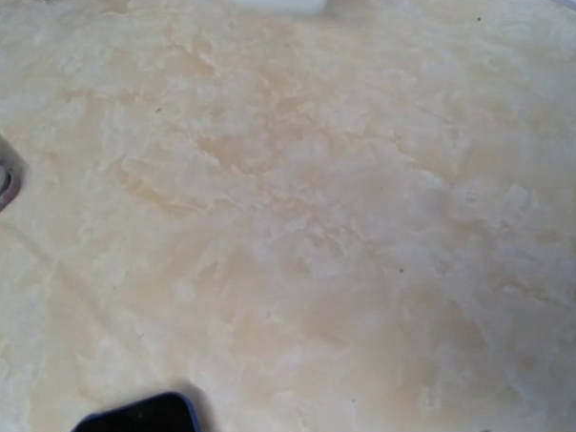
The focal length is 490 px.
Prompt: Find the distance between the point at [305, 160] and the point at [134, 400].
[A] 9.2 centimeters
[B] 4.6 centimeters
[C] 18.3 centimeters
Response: [C] 18.3 centimeters

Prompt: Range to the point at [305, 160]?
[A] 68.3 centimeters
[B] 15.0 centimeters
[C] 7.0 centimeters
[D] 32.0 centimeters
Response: [D] 32.0 centimeters

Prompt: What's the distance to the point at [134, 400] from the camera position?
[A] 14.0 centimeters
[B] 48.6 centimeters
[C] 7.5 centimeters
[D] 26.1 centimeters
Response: [D] 26.1 centimeters

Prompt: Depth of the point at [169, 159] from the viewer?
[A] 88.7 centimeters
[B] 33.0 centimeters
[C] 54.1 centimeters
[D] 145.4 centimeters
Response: [B] 33.0 centimeters

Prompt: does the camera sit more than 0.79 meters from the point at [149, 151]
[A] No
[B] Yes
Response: [A] No

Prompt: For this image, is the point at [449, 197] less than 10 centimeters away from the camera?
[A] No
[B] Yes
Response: [A] No

